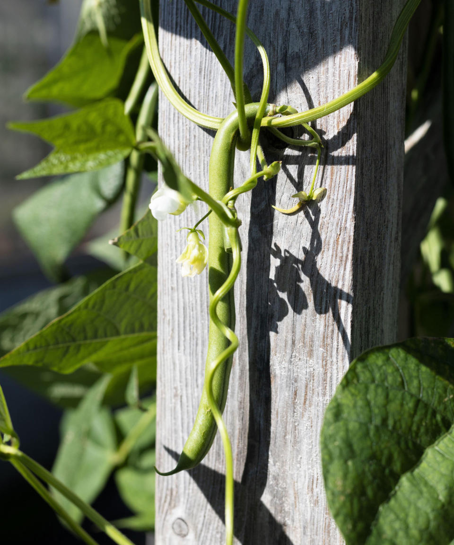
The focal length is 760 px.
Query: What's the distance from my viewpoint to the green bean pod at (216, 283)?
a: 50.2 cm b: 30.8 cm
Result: b: 30.8 cm
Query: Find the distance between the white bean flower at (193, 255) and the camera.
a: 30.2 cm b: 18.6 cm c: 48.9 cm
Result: a: 30.2 cm
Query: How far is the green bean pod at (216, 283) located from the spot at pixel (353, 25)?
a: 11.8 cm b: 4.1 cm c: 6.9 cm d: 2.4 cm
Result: a: 11.8 cm
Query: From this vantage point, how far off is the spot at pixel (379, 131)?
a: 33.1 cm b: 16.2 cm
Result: a: 33.1 cm
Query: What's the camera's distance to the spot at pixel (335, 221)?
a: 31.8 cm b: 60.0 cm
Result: a: 31.8 cm
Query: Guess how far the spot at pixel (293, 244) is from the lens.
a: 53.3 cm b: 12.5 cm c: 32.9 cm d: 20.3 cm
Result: c: 32.9 cm
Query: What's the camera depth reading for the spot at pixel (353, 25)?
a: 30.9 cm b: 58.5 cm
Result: a: 30.9 cm
